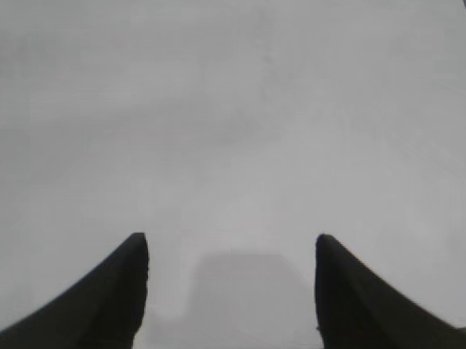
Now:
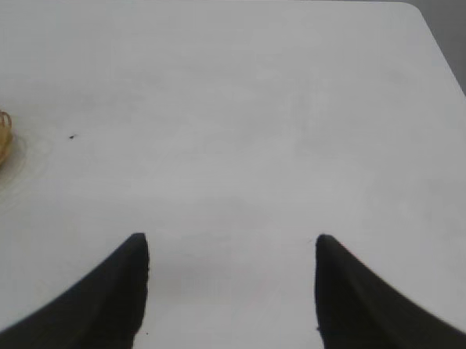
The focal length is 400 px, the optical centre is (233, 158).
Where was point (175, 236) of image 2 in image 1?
[142, 221]
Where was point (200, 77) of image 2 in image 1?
[127, 2]
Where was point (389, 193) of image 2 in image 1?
[359, 129]
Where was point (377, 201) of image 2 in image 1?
[347, 141]
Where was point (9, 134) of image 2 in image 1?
out of view
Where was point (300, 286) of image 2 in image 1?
[275, 253]
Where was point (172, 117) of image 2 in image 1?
[106, 69]
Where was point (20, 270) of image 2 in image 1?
out of view
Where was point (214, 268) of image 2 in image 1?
[188, 250]
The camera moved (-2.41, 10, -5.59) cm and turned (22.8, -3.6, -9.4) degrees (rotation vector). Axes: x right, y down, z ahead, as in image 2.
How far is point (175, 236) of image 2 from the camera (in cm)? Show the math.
Same point in image 1: (142, 221)
Lens distortion: small
Corrected for the turn = (142, 221) rotated by (-22.8, 3.6, 9.4) degrees = (132, 385)
Parallax in y = 385 - 236 = 149 px
Pixels from centre = 385 - 158 = 227 px
Depth = (focal length × move down - pixels from centre × move ahead) / parallax = (400 × 10 - 227 × (-5.59)) / 149 = (4000 - (-1268.93)) / 149 = 5268.93 / 149 = 35.4 cm
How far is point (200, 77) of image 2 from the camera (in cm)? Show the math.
Same point in image 1: (127, 2)
Lens distortion: small
Corrected for the turn = (127, 2) rotated by (-22.8, 3.6, 9.4) degrees = (172, 157)
Parallax in y = 157 - 77 = 80 px
Pixels from centre = 157 - 158 = -1 px
Depth = (focal length × move down - pixels from centre × move ahead) / parallax = (400 × 10 - (-1) × (-5.59)) / 80 = (4000 - 5.59) / 80 = 3994.41 / 80 = 49.9 cm
